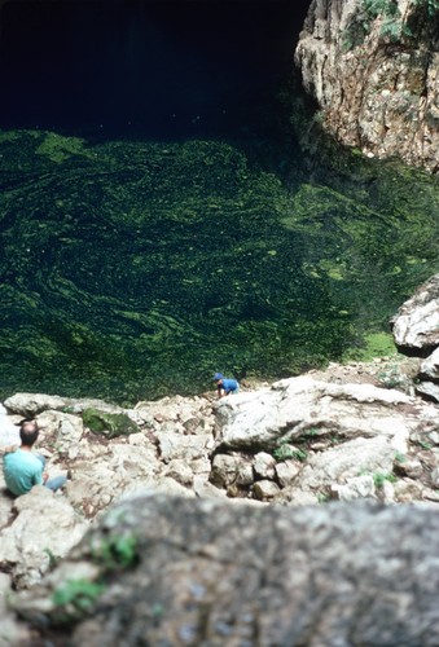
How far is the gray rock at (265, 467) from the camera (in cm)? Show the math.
Edge pixels: (263, 451), (263, 478)
Actual size: about 33.8 cm
Size in pixels = 478 - 451 = 27 px
Focal length: about 670 px
Distance = focal length * actual size / size in pixels = 670 * 33.8 / 27 = 838.7 cm
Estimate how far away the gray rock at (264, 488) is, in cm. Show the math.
Edge pixels: (252, 490), (279, 490)
Actual size: about 33.1 cm
Size in pixels = 279 - 252 = 27 px
Distance = focal length * actual size / size in pixels = 670 * 33.1 / 27 = 821.4 cm
